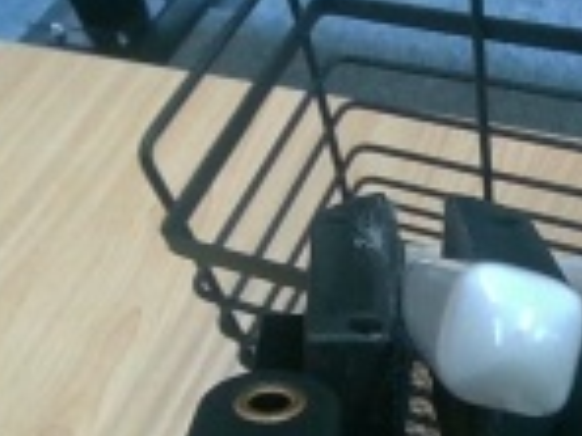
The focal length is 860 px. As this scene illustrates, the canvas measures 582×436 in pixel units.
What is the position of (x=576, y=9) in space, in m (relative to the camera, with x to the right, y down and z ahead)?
(0.449, -0.327, 1.327)

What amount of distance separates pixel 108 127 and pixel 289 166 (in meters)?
0.096

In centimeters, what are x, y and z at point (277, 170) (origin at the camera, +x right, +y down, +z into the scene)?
(-0.5, -2.0, 36.7)

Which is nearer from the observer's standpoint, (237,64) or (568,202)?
(568,202)

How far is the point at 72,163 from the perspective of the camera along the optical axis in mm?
396

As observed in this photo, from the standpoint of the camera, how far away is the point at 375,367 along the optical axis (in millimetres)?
78

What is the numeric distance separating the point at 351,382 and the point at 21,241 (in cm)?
31.6

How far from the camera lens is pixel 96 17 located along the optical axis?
4.892 ft

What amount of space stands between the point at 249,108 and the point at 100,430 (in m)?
0.157

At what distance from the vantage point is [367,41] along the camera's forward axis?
126.9cm

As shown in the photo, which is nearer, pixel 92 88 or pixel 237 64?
pixel 92 88

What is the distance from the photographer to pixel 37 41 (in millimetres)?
1529

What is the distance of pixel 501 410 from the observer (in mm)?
75

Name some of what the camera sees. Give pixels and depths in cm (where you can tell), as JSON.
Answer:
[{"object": "basket", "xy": [289, 190]}, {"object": "glossy white ceramic spoon", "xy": [505, 335], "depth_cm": 7.2}]

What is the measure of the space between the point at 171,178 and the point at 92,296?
0.064 meters

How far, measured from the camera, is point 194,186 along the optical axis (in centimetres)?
18.6

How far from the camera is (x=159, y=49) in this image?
148.4 cm

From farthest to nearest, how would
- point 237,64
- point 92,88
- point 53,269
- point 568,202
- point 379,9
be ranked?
1. point 237,64
2. point 92,88
3. point 53,269
4. point 568,202
5. point 379,9
